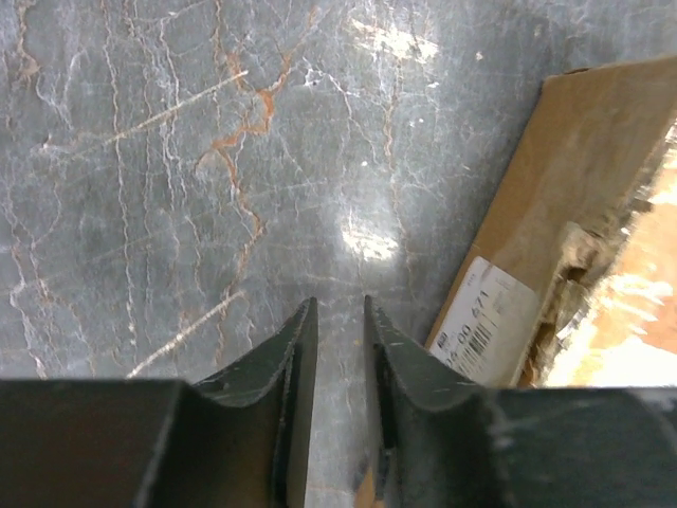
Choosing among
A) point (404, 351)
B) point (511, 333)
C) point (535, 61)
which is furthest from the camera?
point (535, 61)

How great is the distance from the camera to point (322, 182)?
172mm

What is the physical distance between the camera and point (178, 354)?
186mm

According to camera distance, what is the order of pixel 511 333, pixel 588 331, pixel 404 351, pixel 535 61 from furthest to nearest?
pixel 535 61 → pixel 511 333 → pixel 588 331 → pixel 404 351

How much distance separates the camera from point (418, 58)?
0.535 ft

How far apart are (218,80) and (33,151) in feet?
0.243

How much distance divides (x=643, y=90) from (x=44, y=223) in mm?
215

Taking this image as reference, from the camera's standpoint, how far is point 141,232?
0.168m

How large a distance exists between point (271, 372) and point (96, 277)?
0.122 meters

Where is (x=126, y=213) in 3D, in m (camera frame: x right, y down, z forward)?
(-0.087, -0.017, 0.165)

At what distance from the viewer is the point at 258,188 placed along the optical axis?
6.67 inches

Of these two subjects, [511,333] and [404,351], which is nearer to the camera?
[404,351]

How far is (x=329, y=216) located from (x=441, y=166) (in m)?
0.053

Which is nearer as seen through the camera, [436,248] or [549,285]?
[549,285]

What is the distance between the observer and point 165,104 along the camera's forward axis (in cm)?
15.5

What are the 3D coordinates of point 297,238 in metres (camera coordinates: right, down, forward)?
(-0.020, -0.007, 0.178)

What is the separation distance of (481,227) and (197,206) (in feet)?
0.403

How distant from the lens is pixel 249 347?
0.624 ft

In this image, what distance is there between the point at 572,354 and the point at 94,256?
18.0 cm

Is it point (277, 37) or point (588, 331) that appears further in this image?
point (277, 37)

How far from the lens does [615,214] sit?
0.120m

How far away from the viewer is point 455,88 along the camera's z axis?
16.9cm

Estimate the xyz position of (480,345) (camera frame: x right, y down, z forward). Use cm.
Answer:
(5.3, 3.5, 16.0)
